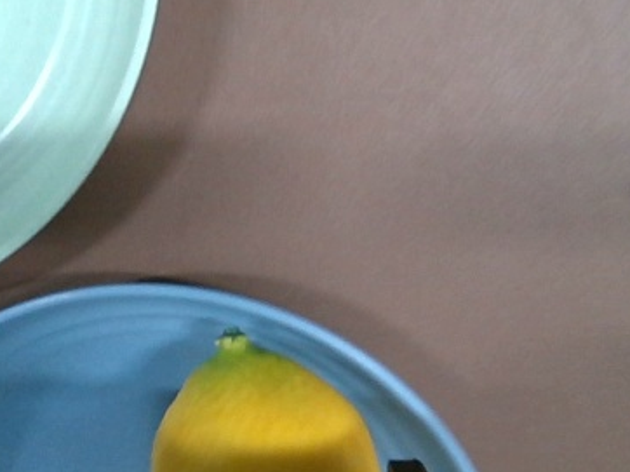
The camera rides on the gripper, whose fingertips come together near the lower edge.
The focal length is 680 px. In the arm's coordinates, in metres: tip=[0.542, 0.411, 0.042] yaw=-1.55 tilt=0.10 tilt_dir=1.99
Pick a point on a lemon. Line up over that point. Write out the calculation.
Lemon: at (263, 467)
Where the gripper would land: (191, 471)
Error right in the image ≈ 0.018 m
Error up in the image ≈ 0.008 m
Image right, in the arm's axes = (cos(yaw), sin(yaw)) = (cos(-1.55), sin(-1.55)) = (0.021, -1.000)
Image up, in the arm's axes = (-sin(yaw), cos(yaw)) = (1.000, 0.021)
Move = error right · image right + error up · image up = 0.018 · (0.021, -1.000) + 0.008 · (1.000, 0.021) = (0.008, -0.018) m
Target = tip + move = (0.542, 0.411) + (0.008, -0.018) = (0.550, 0.393) m
Length of the move = √(0.008² + (-0.018)²) = 0.01970 m
Lined up already (within 0.02 m)? 0.01970 < 0.02, so yes
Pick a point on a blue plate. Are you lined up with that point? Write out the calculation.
Blue plate: at (51, 392)
Where the gripper would land: (191, 471)
Error right in the image ≈ -0.046 m
Error up in the image ≈ 0.006 m
Image right, in the arm's axes = (cos(yaw), sin(yaw)) = (cos(-1.55), sin(-1.55)) = (0.021, -1.000)
Image up, in the arm's axes = (-sin(yaw), cos(yaw)) = (1.000, 0.021)
Move = error right · image right + error up · image up = -0.046 · (0.021, -1.000) + 0.006 · (1.000, 0.021) = (0.005, 0.046) m
Target = tip + move = (0.542, 0.411) + (0.005, 0.046) = (0.547, 0.457) m
Length of the move = √(0.005² + 0.046²) = 0.046 m
Lined up (within 0.02 m)? 0.046 ≥ 0.02, so no
